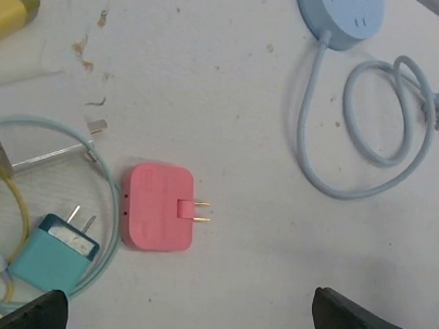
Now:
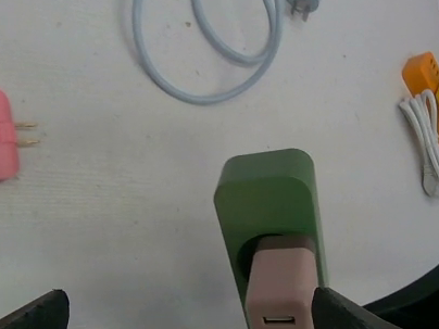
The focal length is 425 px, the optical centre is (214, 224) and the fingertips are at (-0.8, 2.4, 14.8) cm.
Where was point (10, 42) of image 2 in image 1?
[199, 130]
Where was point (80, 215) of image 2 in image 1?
[227, 289]
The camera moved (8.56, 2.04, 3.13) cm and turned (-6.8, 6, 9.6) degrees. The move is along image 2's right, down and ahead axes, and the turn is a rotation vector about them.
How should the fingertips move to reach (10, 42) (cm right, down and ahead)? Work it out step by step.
Match in image 1: (199, 130)
Lens distortion: small
Corrected for the turn = (199, 130) rotated by (6.8, -6, -9.6) degrees = (132, 82)
Shift in x = 132 - 10 = 122 px
Pixels from centre = 132 - 214 = -82 px
Depth = (focal length × move right - pixels from centre × move ahead) / shift = (425 × 8.56 - (-82) × 3.13) / 122 = (3638 - (-256.66)) / 122 = 3894.66 / 122 = 31.9 cm
Right of the camera ≈ -15.6 cm
Down from the camera ≈ -13.8 cm
Offset = (right, down, depth) - fingertips = (-15.6, -13.8, 31.9) - (-0.8, 2.4, 14.8) = (-14.8, -16.2, 17.1) cm
Is that point where the fingertips would close? no
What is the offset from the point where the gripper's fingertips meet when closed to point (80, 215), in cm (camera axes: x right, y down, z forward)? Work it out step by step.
Match in image 1: (227, 289)
Lens distortion: small
Corrected for the turn = (227, 289) rotated by (6.8, -6, -9.6) degrees = (189, 239)
Shift in x = 189 - 80 = 109 px
Pixels from centre = 189 - 214 = -25 px
Depth = (focal length × move right - pixels from centre × move ahead) / shift = (425 × 8.56 - (-25) × 3.13) / 109 = (3638 - (-78.25)) / 109 = 3716.25 / 109 = 34.1 cm
Right of the camera = (x - centre x) × depth / focal length = (80 - 214) × 34.1 / 425 = -10.8 cm
Down from the camera = (y - centre y) × depth / focal length = (215 - 224) × 34.1 / 425 = -0.7 cm
Offset = (right, down, depth) - fingertips = (-10.8, -0.7, 34.1) - (-0.8, 2.4, 14.8) = (-10.0, -3.1, 19.3) cm
Is that point where the fingertips would close? no
